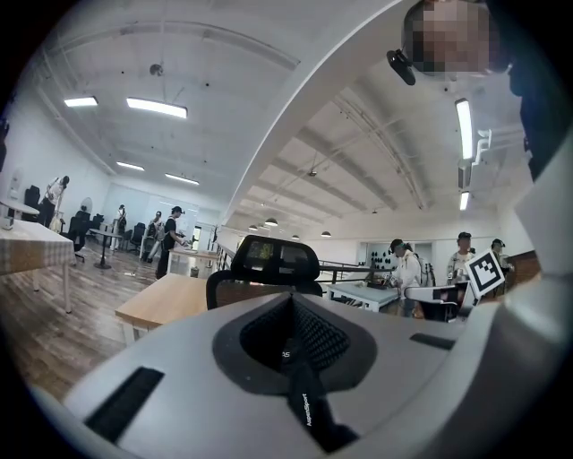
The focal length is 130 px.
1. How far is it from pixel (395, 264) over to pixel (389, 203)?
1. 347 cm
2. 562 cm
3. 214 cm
1.
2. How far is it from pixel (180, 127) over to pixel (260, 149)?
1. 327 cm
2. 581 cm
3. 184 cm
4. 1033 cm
1.
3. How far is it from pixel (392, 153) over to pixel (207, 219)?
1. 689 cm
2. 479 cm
1.
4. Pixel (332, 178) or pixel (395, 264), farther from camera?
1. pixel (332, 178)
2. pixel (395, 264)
2.
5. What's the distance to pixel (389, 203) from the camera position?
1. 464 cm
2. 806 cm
1.
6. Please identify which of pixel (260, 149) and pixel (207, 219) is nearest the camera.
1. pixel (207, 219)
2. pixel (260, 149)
2.
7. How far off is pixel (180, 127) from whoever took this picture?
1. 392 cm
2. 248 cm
2.
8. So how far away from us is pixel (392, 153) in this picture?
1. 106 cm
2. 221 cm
2.
